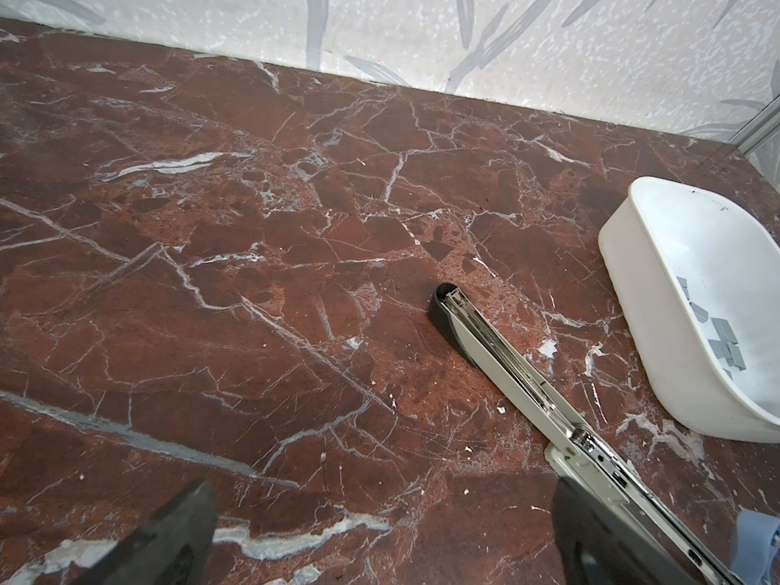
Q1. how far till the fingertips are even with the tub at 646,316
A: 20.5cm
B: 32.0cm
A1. A

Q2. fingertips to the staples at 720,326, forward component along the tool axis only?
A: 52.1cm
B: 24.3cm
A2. B

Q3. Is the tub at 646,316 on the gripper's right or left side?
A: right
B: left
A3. A

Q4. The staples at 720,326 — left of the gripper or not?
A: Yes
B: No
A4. B

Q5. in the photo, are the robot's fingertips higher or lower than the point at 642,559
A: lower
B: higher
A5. B

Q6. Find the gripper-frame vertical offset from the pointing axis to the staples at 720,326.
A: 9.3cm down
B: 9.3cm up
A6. A

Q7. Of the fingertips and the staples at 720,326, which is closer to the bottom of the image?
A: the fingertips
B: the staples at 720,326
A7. A

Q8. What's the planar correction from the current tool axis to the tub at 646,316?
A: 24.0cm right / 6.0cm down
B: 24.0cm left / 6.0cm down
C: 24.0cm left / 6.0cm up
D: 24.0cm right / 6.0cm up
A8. A

